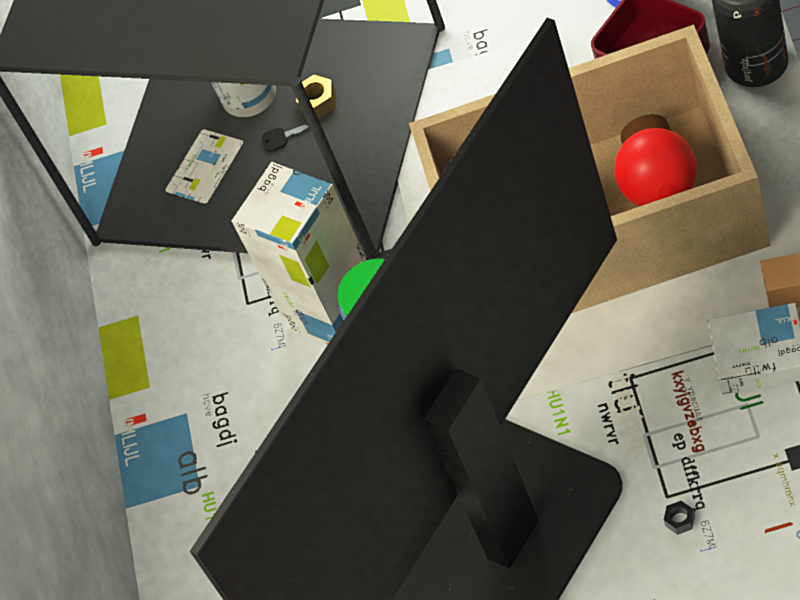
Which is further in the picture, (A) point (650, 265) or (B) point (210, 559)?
(A) point (650, 265)

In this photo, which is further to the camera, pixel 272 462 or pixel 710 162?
pixel 710 162

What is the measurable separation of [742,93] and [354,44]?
436 millimetres

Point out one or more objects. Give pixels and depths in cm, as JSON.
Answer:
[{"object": "nut", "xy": [325, 99], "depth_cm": 252.8}]

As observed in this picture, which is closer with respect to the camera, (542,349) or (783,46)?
(542,349)

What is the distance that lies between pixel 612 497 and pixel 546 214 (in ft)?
1.023

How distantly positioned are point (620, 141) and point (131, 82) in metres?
0.574

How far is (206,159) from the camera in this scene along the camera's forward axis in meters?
2.548

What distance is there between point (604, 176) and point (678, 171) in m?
0.152

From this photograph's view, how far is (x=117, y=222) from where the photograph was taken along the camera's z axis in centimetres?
253.2

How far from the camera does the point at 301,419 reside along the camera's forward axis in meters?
1.813

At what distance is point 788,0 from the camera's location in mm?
3269

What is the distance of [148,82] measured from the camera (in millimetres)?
2627

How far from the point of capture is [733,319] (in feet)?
7.427

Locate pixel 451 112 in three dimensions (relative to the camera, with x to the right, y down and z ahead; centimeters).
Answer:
(5.2, -18.8, 235.9)

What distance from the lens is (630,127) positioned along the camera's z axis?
2.385m

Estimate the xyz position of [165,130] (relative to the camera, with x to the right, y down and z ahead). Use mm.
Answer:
(-257, -186, 2584)

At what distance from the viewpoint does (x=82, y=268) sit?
8.153 ft
